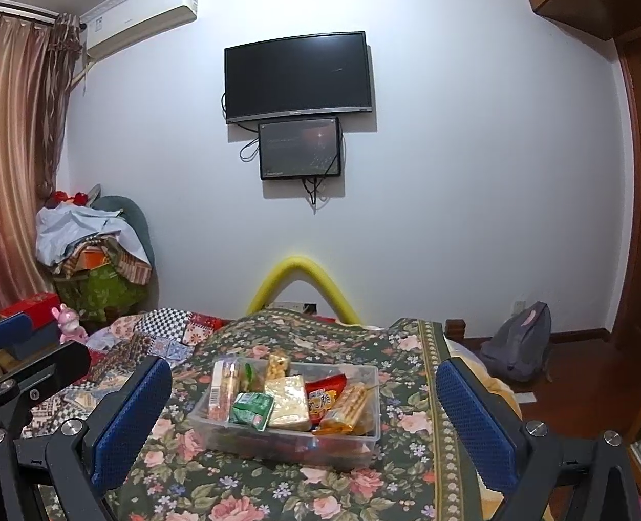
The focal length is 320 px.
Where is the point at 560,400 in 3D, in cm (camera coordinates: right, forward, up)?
(116.6, 108.2, -64.6)

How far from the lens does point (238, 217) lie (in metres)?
1.60

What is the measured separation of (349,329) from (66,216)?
1650 millimetres

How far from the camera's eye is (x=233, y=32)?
4.411 feet

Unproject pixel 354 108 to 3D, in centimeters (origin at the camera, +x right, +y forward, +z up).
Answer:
(16.3, 133.5, 69.6)

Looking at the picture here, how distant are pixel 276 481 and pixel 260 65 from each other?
1599 millimetres

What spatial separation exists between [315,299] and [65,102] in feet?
7.17

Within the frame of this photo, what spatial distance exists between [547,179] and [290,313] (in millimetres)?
1491

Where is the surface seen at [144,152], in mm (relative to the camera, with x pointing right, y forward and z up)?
(-1021, 1574, 644)

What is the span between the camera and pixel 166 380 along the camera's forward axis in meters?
0.10

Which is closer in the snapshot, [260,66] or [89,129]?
[260,66]

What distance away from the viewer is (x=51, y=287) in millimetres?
1313

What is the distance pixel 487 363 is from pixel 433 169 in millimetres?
978

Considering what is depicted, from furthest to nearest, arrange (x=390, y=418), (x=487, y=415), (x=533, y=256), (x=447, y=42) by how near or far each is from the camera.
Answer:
1. (x=533, y=256)
2. (x=447, y=42)
3. (x=390, y=418)
4. (x=487, y=415)

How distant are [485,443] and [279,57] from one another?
162.5cm

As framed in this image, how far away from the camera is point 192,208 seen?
5.319ft

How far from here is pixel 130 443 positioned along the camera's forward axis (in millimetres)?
71

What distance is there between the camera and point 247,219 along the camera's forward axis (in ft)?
5.26

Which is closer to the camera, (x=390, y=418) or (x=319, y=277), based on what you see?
(x=390, y=418)

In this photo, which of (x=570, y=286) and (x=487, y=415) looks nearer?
(x=487, y=415)

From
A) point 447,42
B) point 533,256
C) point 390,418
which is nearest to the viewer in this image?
point 390,418

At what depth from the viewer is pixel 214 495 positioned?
29.6 cm

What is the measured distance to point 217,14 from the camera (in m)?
1.32
